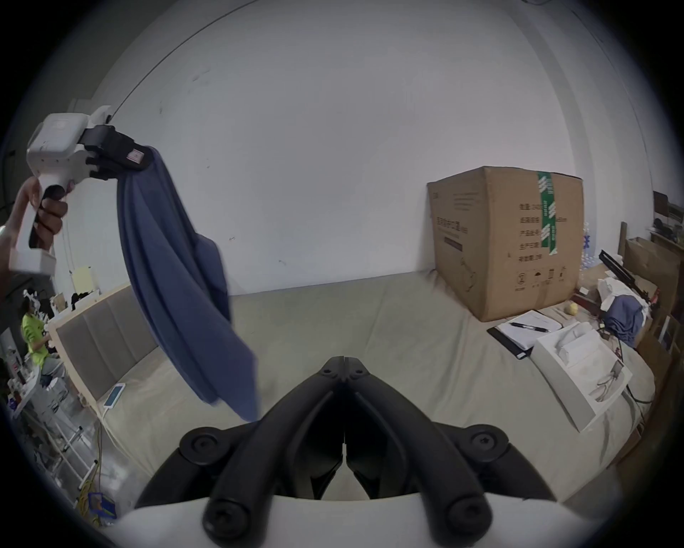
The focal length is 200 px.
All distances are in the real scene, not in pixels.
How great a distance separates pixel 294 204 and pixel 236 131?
0.680 m

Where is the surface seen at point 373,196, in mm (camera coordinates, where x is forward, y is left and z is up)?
(1061, -176, 429)

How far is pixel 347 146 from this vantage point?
0.980 metres

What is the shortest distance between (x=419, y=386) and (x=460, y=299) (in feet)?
1.575

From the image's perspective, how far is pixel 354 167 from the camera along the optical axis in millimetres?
1018

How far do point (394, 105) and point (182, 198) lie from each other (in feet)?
5.231

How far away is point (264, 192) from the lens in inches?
43.88

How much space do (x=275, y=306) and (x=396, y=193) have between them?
892mm

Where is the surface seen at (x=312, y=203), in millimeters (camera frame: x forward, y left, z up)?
(1110, 169, 406)

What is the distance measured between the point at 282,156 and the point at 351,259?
74.6 centimetres

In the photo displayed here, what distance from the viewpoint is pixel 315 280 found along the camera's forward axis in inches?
49.62

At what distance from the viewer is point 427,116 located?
856 millimetres

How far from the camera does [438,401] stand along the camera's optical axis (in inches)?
13.92

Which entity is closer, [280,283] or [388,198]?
[388,198]

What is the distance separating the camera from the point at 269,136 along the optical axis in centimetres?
99.5

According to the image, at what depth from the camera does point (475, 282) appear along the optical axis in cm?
61.5

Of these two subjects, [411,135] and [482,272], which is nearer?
[482,272]

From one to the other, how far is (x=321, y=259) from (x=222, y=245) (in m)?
0.723

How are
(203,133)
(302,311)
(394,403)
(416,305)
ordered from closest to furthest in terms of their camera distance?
(394,403) → (416,305) → (302,311) → (203,133)

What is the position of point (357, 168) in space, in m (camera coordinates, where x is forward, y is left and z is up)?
(1.019, -0.085, 0.579)

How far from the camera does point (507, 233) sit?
0.466m

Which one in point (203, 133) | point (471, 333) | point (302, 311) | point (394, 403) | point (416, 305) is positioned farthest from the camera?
point (203, 133)

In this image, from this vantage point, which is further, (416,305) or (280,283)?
(280,283)
